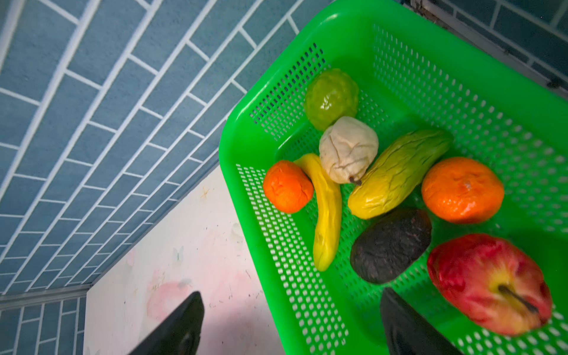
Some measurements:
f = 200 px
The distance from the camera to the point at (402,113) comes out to 263 mm.
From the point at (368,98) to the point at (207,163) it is 371 mm.
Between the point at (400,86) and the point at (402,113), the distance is 32 mm.
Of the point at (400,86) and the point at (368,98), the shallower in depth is the point at (400,86).
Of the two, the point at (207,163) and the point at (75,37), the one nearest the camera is the point at (75,37).
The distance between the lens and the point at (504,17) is 246 mm.
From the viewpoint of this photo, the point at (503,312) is 141 mm away.
